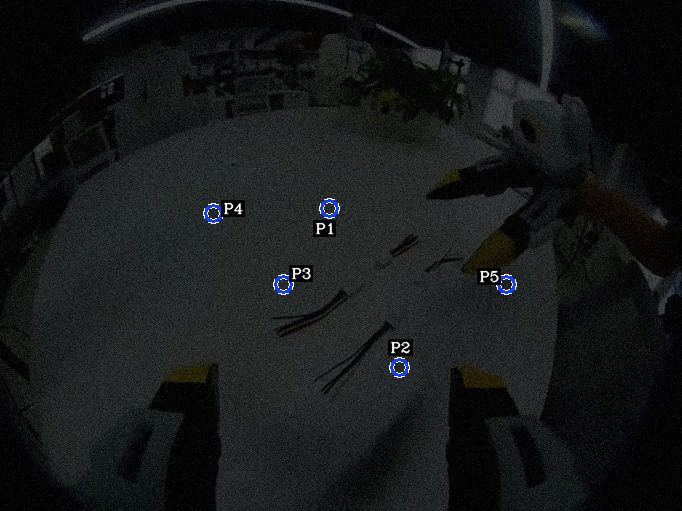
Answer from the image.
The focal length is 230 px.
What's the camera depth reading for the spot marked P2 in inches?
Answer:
6.2
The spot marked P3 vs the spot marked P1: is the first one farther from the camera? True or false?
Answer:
False.
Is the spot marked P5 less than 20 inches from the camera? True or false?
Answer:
True.
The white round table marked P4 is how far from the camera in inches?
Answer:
10.3
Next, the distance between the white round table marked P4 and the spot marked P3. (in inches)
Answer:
6.3
